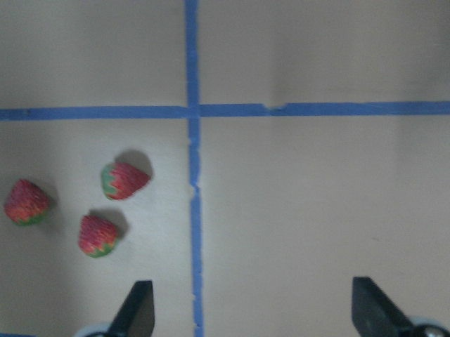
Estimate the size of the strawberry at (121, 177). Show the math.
Actual span ≈ 3.1 cm
Edges: (103, 192), (136, 167)
Span in pixels = sqrt((136 - 103)^2 + (192 - 167)^2) = 41 px
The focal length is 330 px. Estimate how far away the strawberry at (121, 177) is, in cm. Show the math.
Depth = focal length * actual span / span in pixels = 330 * 3.1 / 41 = 25.0 cm
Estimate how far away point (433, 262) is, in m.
0.276
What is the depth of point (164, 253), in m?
0.295
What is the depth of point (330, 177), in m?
0.261
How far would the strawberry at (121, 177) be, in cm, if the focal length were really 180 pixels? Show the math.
Depth = focal length * actual span / span in pixels = 180 * 3.1 / 41 = 13.6 cm
